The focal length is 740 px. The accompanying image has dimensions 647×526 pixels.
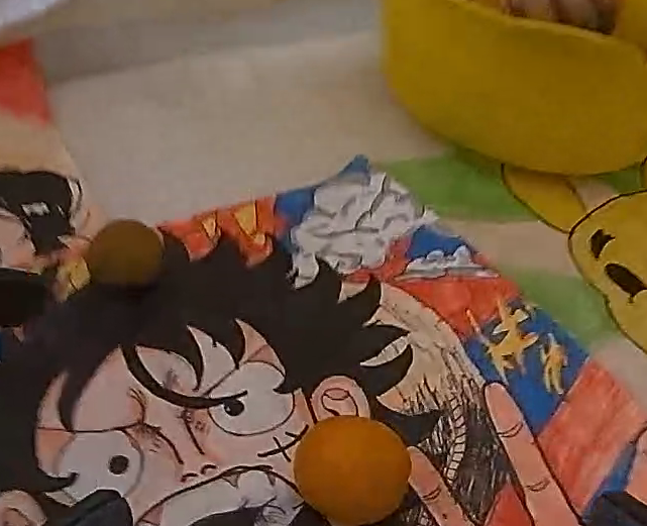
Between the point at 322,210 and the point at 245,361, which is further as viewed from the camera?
the point at 322,210

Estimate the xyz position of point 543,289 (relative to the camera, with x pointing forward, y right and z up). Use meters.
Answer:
(0.310, 0.093, -0.010)

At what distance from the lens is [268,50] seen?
0.444m

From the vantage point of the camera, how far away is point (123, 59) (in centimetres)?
41.5

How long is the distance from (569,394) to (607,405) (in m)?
0.014

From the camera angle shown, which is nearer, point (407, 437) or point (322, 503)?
point (322, 503)

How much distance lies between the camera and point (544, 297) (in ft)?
1.006

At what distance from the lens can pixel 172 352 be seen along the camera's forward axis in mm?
267

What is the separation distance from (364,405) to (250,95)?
21.2 cm

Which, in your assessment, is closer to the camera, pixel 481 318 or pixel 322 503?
pixel 322 503

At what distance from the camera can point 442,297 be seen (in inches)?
11.50

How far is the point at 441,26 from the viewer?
1.081ft

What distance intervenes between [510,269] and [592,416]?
0.299ft

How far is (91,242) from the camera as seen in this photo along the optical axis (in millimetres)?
285

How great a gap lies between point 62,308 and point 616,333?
0.728 feet

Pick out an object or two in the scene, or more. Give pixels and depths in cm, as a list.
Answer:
- orange round fruit (350, 470): 21.2 cm

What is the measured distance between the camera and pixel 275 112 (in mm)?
397

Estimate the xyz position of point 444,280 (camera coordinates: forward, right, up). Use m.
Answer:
(0.297, 0.048, -0.007)
